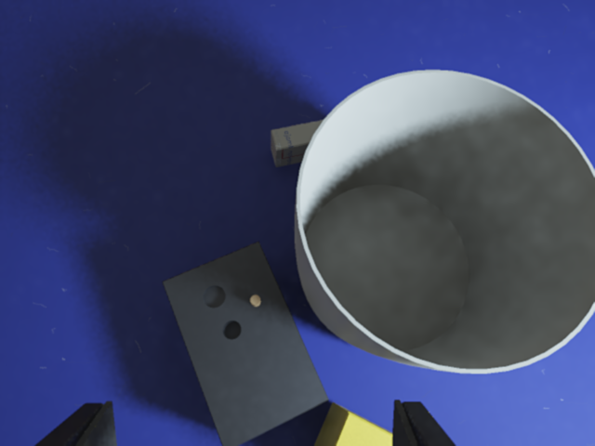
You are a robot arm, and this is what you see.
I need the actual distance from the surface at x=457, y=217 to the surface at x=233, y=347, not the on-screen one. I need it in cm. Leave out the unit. 17
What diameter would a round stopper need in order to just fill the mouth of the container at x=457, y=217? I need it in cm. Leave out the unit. 13
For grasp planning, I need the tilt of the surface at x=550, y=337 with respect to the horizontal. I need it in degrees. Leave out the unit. 89
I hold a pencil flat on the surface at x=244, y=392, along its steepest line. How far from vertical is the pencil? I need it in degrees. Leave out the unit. 90
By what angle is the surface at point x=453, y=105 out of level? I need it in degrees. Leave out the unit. 88
